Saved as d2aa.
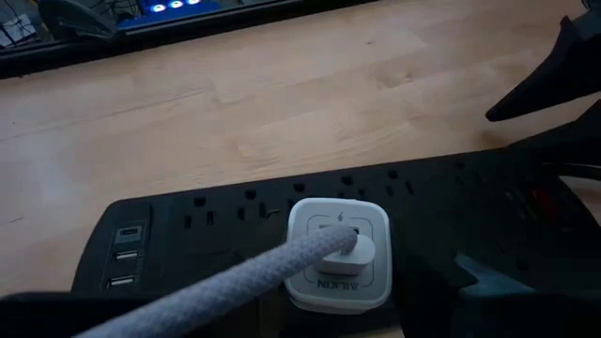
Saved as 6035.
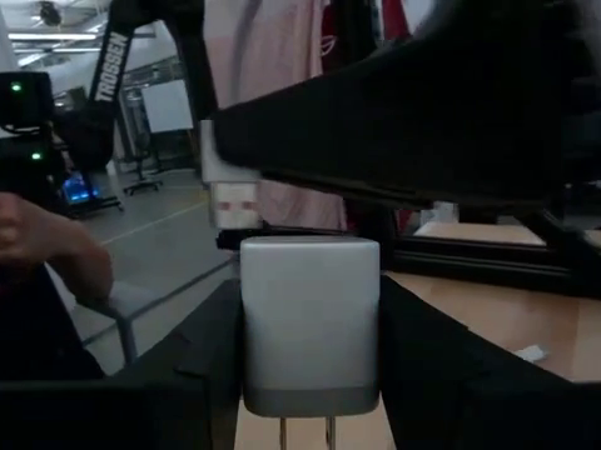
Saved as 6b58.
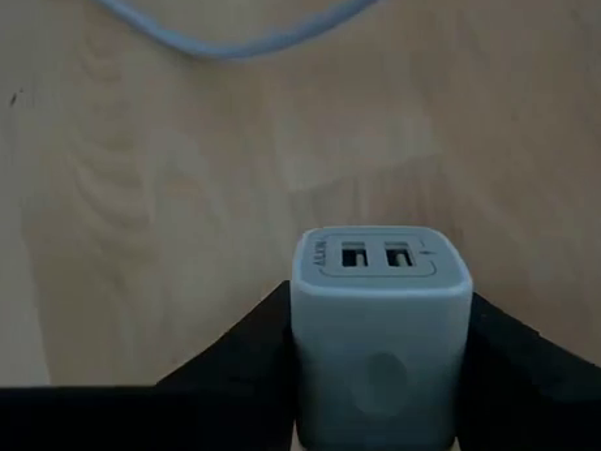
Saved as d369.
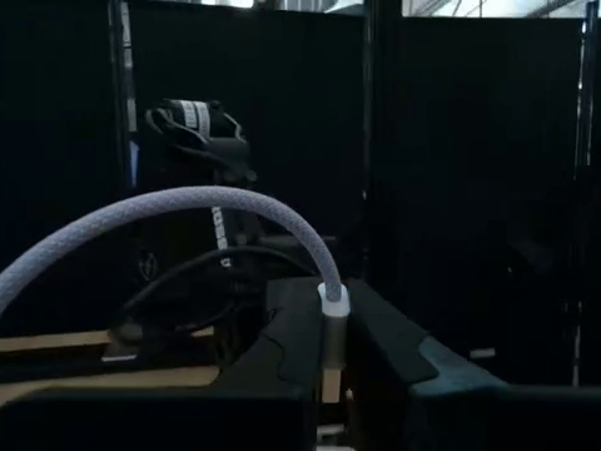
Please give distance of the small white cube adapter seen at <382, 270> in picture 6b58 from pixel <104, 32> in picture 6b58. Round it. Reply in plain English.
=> Around 0.13 m, point to point.
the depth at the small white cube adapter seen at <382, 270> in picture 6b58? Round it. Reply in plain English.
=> 0.08 m, roughly.
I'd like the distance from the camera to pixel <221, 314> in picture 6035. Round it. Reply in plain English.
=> It's about 0.08 m away.
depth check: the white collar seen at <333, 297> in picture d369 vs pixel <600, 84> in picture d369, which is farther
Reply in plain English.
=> It would be pixel <600, 84> in picture d369.
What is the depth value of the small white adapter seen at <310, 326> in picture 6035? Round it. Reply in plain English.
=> About 0.09 m from the camera.
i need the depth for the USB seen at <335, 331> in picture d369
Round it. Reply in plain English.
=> The camera is 0.09 m from the USB seen at <335, 331> in picture d369.
